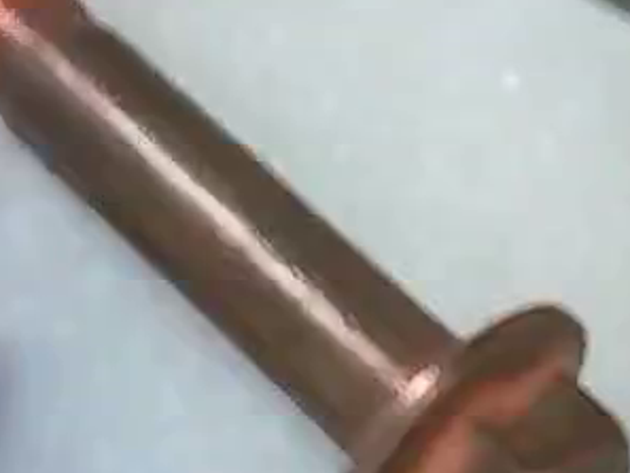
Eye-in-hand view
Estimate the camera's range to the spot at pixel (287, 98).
~14.7 cm
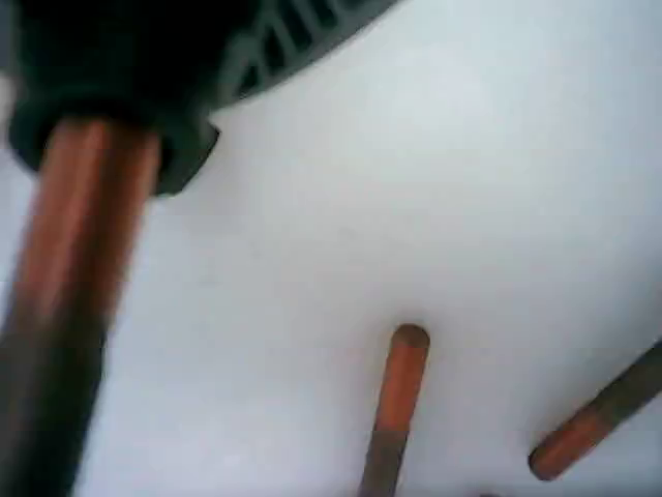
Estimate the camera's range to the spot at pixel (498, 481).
~20.2 cm
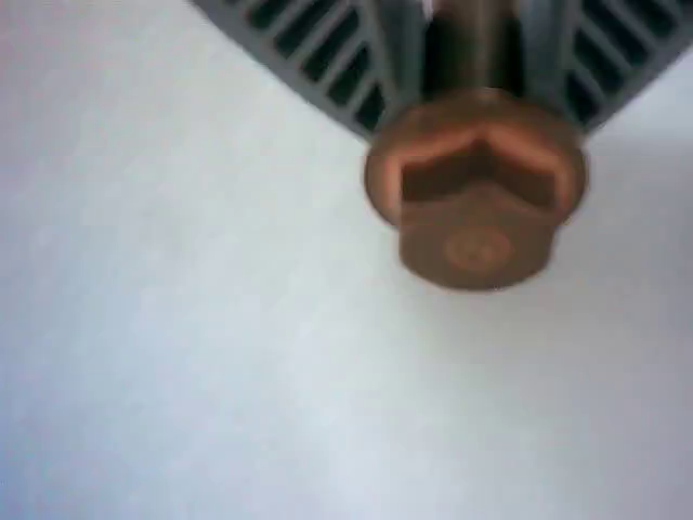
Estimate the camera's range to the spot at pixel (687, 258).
~13.3 cm
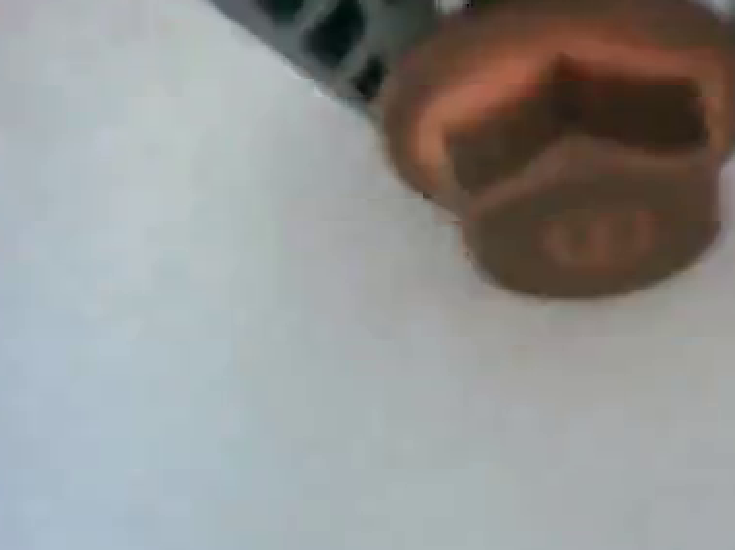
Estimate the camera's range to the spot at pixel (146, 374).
~13.4 cm
